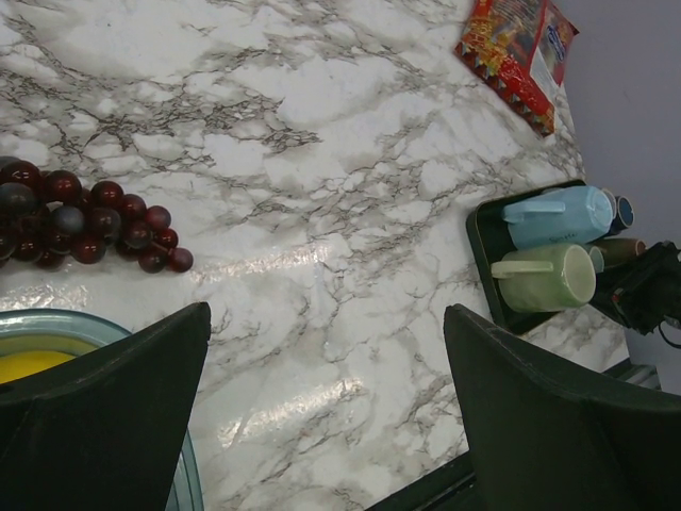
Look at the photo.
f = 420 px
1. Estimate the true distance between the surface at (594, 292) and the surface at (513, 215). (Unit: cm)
~14.4cm
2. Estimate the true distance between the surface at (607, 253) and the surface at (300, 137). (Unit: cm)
~50.4cm
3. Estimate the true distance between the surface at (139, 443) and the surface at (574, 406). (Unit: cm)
~9.4cm
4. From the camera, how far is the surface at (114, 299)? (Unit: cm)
~31.8cm
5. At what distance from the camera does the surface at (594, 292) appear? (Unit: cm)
~54.0cm
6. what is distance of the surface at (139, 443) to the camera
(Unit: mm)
~99mm
